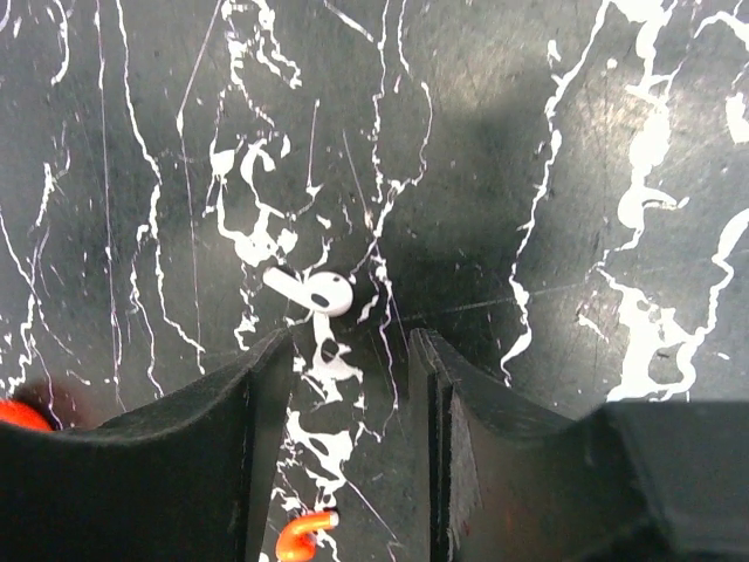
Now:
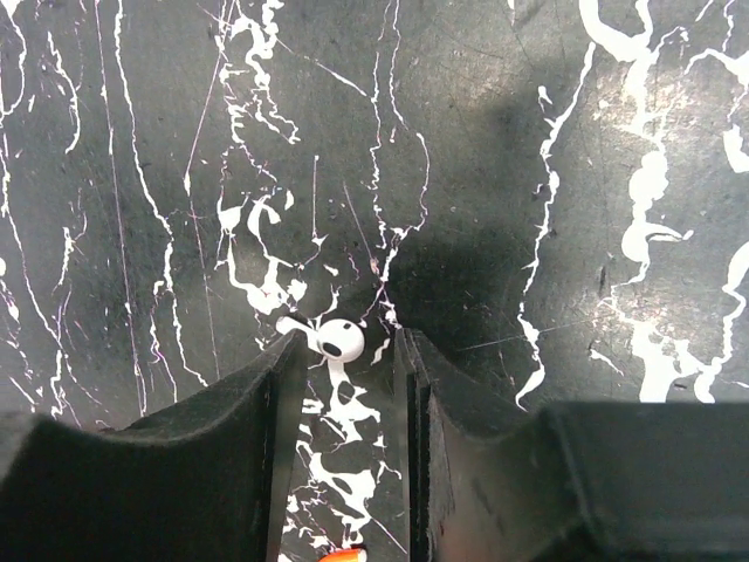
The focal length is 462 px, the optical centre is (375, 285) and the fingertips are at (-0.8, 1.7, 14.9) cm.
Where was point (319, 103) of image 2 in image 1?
[324, 46]
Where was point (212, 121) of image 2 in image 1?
[211, 58]
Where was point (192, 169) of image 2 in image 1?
[186, 108]
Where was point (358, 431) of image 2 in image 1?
[339, 391]
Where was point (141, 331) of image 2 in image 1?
[120, 279]
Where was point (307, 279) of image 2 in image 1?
[298, 230]
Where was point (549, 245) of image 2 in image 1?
[546, 206]
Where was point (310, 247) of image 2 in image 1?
[304, 197]
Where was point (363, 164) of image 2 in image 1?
[364, 112]
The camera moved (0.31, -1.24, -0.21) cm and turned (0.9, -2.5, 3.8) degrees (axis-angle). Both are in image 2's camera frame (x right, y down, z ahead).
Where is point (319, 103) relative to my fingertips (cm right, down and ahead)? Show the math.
Match in image 1: (324, 46)
Lens distortion: small
Without the rotation = (324, 46) rotated by (-0.9, 2.5, -3.8) degrees = (329, 59)
Disparity in y = 59 - 103 = -44 px
Pixels from centre = 59 - 285 = -226 px
Depth = (focal length × move down - pixels from centre × move ahead) / disparity = (462 × (-1.24) - (-226) × (-0.21)) / (-44) = (-572.88 - 47.46) / (-44) = -620.34 / (-44) = 14.1 cm
Right of the camera = (x - centre x) × depth / focal length = (319 - 375) × 14.1 / 462 = -1.7 cm
Down from the camera = (y - centre y) × depth / focal length = (103 - 285) × 14.1 / 462 = -5.6 cm
From the fingertips = (right, down, depth) - fingertips = (-1.7, -5.6, 14.1) - (-0.8, 1.7, 14.9) = (-0.9, -7.3, -0.8) cm
Would closing now pinch that exact spot? no
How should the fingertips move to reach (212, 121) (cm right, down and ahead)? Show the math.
Match in image 1: (211, 58)
Lens distortion: small
Without the rotation = (211, 58) rotated by (-0.9, 2.5, -3.8) degrees = (220, 81)
Disparity in y = 81 - 121 = -40 px
Pixels from centre = 81 - 285 = -204 px
Depth = (focal length × move down - pixels from centre × move ahead) / disparity = (462 × (-1.24) - (-204) × (-0.21)) / (-40) = (-572.88 - 42.84) / (-40) = -615.72 / (-40) = 15.4 cm
Right of the camera = (x - centre x) × depth / focal length = (212 - 375) × 15.4 / 462 = -5.4 cm
Down from the camera = (y - centre y) × depth / focal length = (121 - 285) × 15.4 / 462 = -5.5 cm
From the fingertips = (right, down, depth) - fingertips = (-5.4, -5.5, 15.4) - (-0.8, 1.7, 14.9) = (-4.6, -7.2, 0.5) cm
Would closing now pinch that exact spot? no
